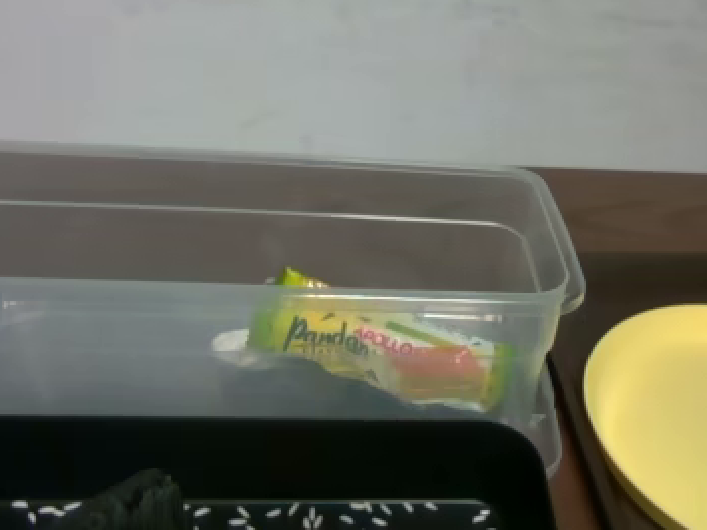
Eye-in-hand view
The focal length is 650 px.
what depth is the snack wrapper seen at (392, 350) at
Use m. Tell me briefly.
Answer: Relative to the camera, the snack wrapper seen at (392, 350) sits at a depth of 0.264m.
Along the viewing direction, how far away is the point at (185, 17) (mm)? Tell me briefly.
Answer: The point at (185, 17) sits 555mm from the camera.
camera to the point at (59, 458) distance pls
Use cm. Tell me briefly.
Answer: From where the picture was taken, the point at (59, 458) is about 28.6cm away.
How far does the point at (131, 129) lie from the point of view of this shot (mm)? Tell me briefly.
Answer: The range from the camera to the point at (131, 129) is 607mm.
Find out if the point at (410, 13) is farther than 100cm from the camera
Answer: No.
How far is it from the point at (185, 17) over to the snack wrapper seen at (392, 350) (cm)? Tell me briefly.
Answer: The straight-line distance between the point at (185, 17) and the snack wrapper seen at (392, 350) is 40.2cm.
